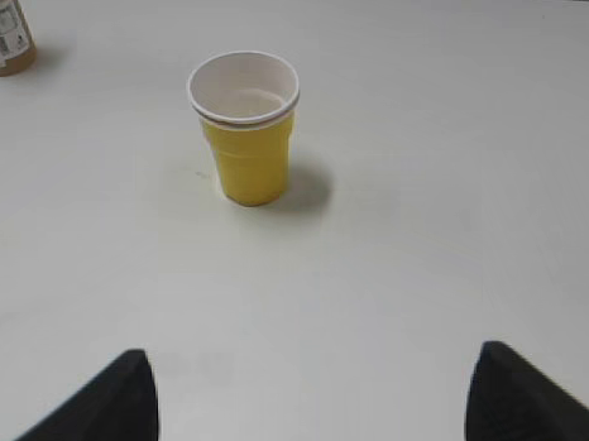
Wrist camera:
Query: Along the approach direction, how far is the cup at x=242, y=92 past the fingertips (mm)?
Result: Approximately 329 mm.
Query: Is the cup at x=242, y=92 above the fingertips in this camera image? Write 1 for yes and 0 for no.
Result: 1.
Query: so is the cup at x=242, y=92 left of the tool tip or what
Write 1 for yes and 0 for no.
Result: 1
